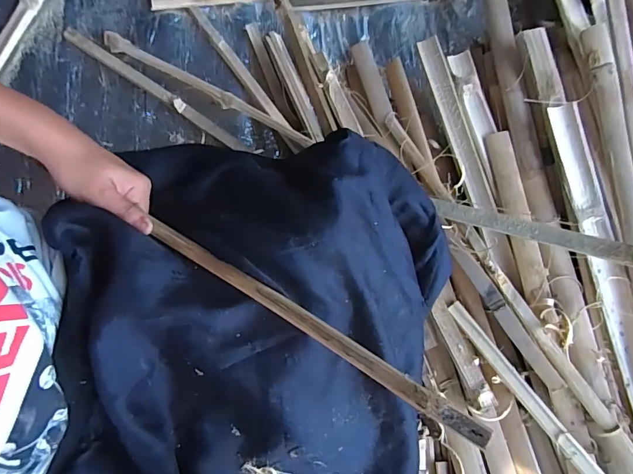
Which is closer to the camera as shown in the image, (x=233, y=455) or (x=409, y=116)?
(x=233, y=455)

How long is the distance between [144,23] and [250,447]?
643 mm

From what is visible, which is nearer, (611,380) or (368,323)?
(368,323)

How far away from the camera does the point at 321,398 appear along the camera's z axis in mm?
391

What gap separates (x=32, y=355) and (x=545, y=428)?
1.573 ft

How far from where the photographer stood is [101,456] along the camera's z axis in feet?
1.209

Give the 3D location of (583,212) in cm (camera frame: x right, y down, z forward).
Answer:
(31.0, -2.8, 48.1)

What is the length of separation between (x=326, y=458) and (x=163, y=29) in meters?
0.655

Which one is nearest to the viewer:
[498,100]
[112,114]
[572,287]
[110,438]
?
[110,438]

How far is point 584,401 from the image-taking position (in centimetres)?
42.4

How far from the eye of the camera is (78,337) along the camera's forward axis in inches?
14.81

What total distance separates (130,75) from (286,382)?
543 millimetres

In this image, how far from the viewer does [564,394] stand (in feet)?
1.424

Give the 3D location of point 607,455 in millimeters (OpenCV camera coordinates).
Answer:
(300, 226, 408)

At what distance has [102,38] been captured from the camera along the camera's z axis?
2.288ft

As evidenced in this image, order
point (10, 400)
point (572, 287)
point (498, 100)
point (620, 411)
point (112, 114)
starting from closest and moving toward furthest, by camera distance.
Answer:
point (10, 400), point (620, 411), point (572, 287), point (498, 100), point (112, 114)

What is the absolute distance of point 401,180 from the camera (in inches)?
18.23

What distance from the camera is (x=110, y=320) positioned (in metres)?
0.346

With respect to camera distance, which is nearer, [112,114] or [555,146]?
[555,146]

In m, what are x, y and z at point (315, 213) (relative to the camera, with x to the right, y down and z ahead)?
(0.000, -0.020, 0.386)

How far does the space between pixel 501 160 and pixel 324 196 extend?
275 millimetres

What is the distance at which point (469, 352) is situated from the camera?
474 mm

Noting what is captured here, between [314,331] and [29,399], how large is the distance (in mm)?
211
